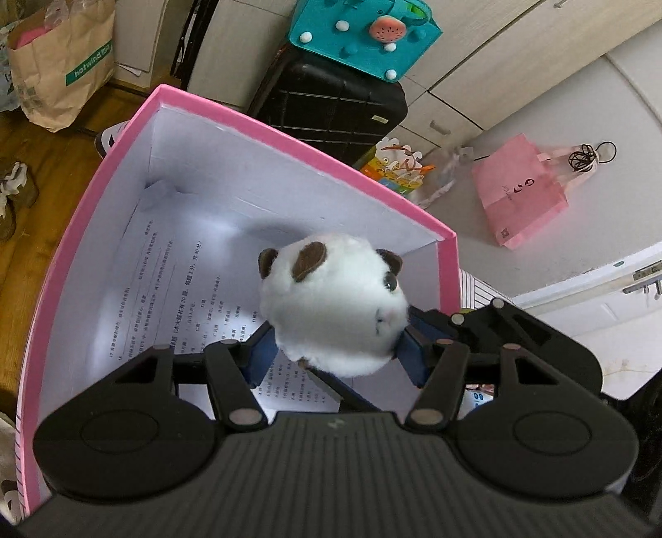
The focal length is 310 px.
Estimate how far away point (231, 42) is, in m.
0.666
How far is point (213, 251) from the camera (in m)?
0.213
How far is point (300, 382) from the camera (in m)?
0.218
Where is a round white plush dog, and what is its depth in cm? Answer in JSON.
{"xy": [334, 303], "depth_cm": 14.3}
